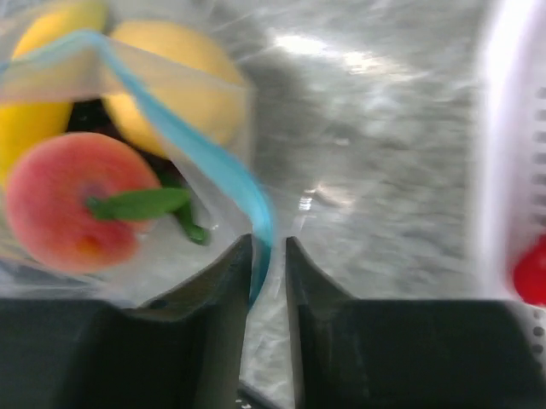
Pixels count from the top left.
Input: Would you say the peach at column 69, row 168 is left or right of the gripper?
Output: left
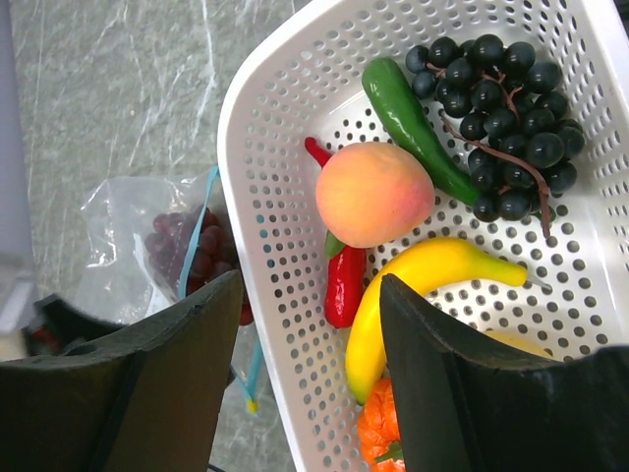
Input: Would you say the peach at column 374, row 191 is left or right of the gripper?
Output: right
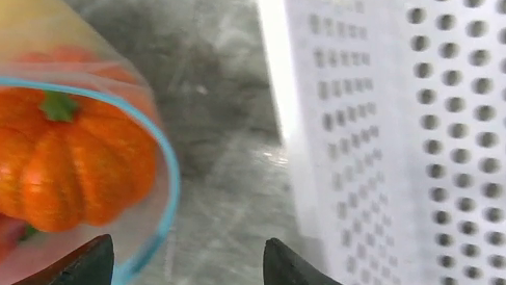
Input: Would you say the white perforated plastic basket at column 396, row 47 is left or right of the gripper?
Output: right
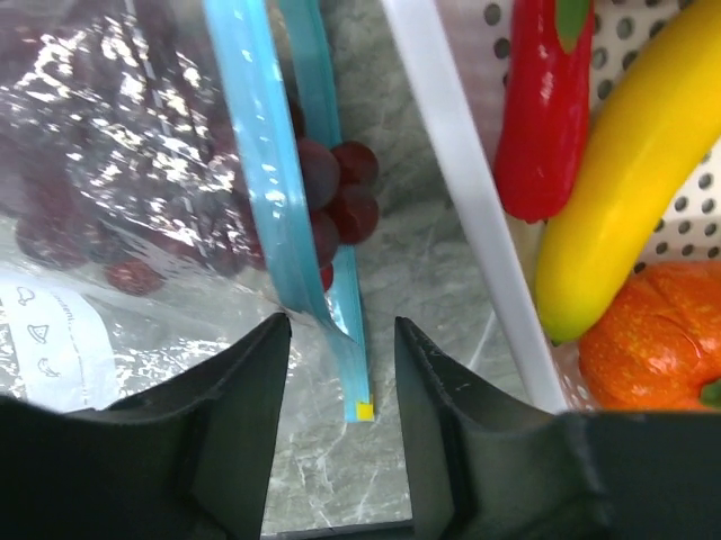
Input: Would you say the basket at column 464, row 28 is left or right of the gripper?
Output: right
